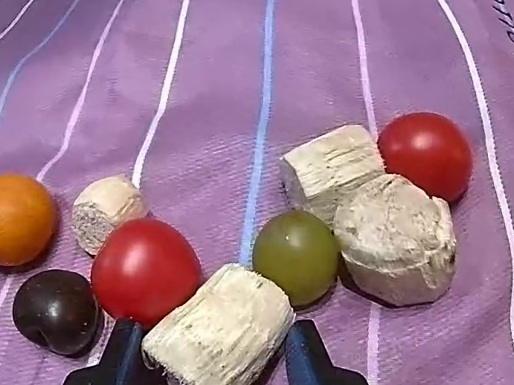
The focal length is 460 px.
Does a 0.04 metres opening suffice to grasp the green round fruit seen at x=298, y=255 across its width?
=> yes
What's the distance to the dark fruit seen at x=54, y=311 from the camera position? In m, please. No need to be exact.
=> It's roughly 0.13 metres from the lens.
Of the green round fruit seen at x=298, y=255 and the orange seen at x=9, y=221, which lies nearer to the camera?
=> Should be the green round fruit.
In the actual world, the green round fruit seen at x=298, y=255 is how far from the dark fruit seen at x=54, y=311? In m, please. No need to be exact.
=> About 0.07 metres apart.
